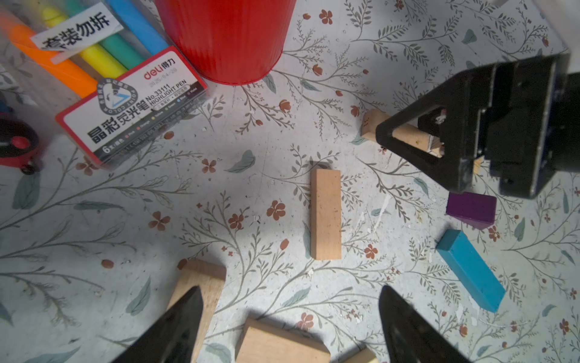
line length the red cup at pixel (228, 35) to the tan wood block at pixel (325, 202): 5 inches
measured depth of the tan wood block at pixel (325, 202): 7 inches
the red cup depth (from camera): 5 inches
